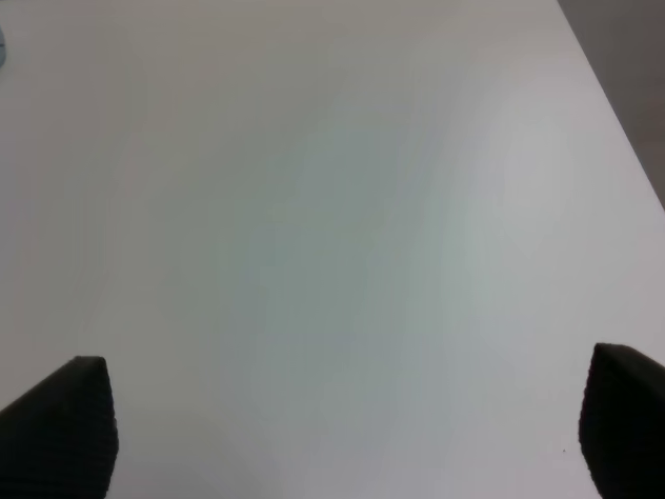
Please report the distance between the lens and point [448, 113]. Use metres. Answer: 0.514
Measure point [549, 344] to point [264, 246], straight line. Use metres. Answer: 0.195
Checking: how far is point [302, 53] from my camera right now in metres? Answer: 0.553
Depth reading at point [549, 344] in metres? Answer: 0.396
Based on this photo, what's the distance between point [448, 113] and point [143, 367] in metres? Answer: 0.305
